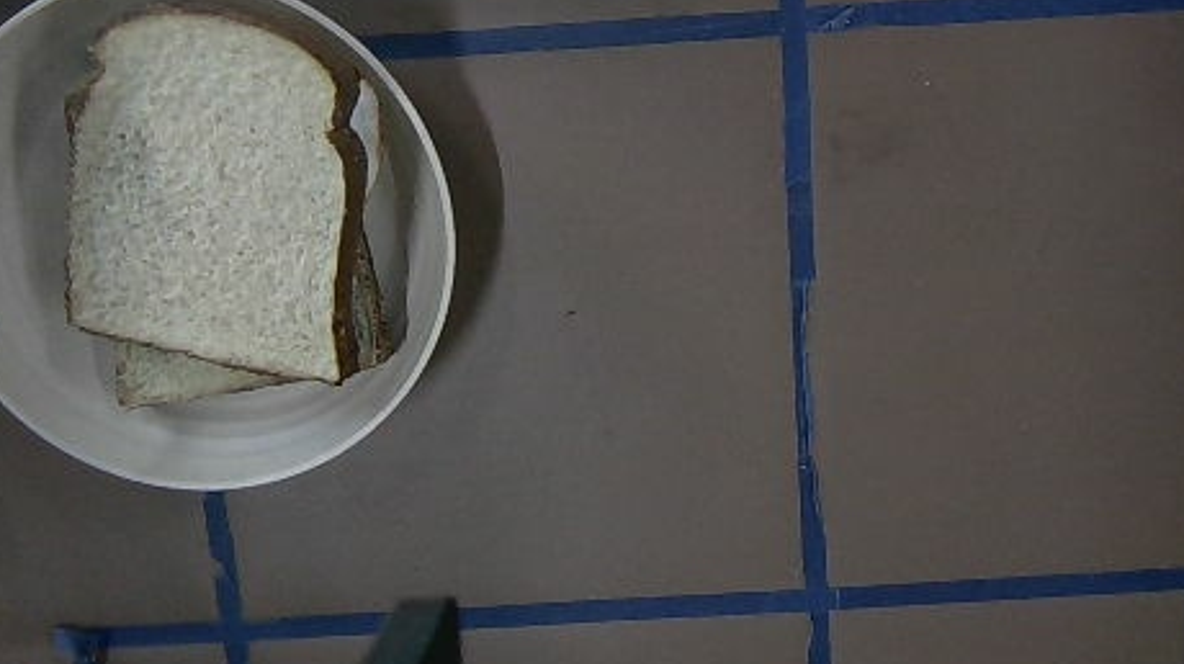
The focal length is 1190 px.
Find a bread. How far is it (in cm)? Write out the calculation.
Position in the image: (217, 155)
Opposite edges: (69, 186), (362, 199)
Size in the image = sqrt((362 - 69)^2 + (199 - 186)^2) = 293 px
True size ≈ 10.8 cm
Depth = focal length * true size / size in the image = 1190 * 10.8 / 293 = 43.9 cm
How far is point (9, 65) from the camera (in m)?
0.438
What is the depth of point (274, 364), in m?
0.443
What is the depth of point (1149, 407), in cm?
48.0
